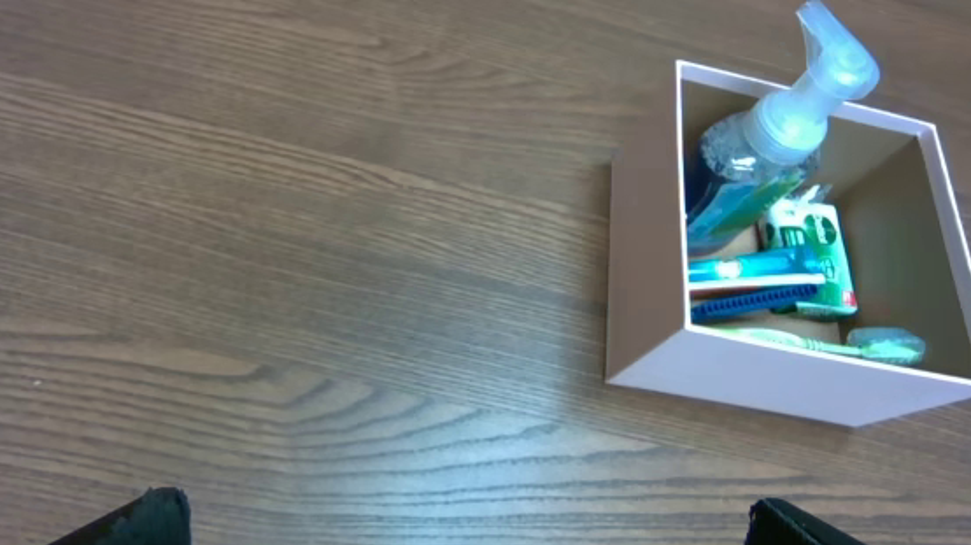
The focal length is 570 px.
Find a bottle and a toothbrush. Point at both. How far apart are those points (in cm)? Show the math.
Bottle: at (759, 148), depth ≈ 32.5 cm
Toothbrush: at (880, 344), depth ≈ 35.9 cm
Gap in the image plane ≈ 14.9 cm
Depth gap = 35.9 - 32.5 = 3.4 cm
Straight-line distance = √(gap in the image plane² + depth gap²) = √(14.9² + 3.4²) = 15.3 cm
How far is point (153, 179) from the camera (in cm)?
37.2
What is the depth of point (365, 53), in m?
0.45
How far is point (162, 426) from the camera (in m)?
0.32
